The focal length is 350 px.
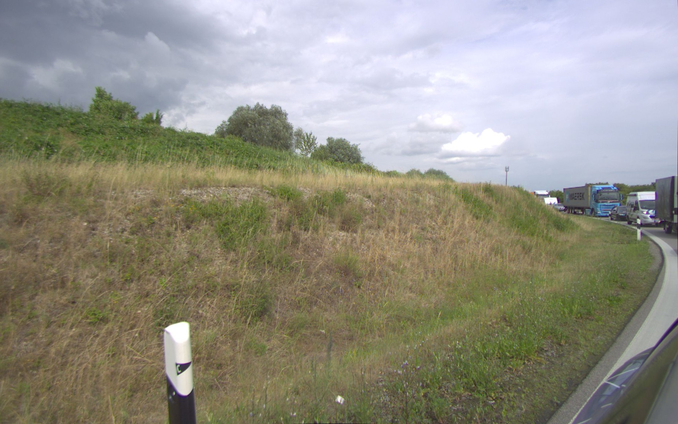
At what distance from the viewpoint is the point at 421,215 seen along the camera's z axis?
1109cm

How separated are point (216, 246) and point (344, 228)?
3190 mm

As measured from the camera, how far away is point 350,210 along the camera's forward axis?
8.48 metres

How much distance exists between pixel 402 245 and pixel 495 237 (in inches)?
190

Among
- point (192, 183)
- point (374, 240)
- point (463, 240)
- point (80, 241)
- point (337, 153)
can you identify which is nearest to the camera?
point (80, 241)

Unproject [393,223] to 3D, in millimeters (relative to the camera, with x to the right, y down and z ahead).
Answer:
(1621, 420, 9593)

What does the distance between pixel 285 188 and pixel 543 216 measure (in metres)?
18.3

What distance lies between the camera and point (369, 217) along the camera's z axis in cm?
925

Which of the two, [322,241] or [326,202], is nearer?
[322,241]

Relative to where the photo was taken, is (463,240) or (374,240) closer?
(374,240)

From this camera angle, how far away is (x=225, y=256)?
19.2 ft

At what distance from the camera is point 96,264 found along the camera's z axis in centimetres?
478

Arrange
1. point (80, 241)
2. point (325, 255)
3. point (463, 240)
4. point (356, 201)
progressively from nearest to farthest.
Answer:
1. point (80, 241)
2. point (325, 255)
3. point (356, 201)
4. point (463, 240)

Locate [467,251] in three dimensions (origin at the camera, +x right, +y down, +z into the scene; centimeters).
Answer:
(380, 118, 1000)

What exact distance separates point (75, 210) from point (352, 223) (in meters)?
5.30

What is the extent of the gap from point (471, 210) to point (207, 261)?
1118 cm

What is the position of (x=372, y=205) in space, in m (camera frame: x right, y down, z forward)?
(1.07, -0.06, 10.03)

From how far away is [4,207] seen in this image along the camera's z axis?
5.08 meters

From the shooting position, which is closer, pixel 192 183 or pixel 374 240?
pixel 192 183

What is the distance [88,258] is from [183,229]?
150 cm

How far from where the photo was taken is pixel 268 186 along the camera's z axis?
27.2 feet

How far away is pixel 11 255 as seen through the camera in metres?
4.45

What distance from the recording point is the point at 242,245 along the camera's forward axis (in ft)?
20.0
